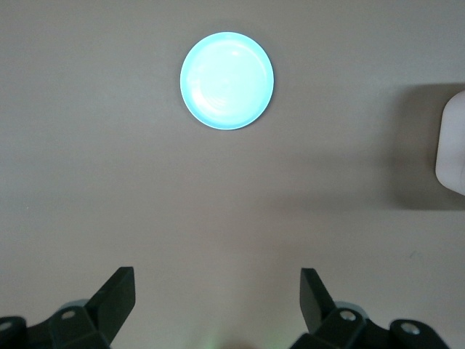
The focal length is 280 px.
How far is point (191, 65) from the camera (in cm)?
55.9
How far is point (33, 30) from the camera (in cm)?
57.4
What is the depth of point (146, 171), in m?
0.617
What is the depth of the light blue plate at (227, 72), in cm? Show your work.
Actual size: about 18.6 cm
Opposite edges: (227, 32), (227, 129)
Size in the image = 129 - 32 = 97 px
Distance from the camera = focal length * actual size / size in the image = 280 * 18.6 / 97 = 53.7 cm
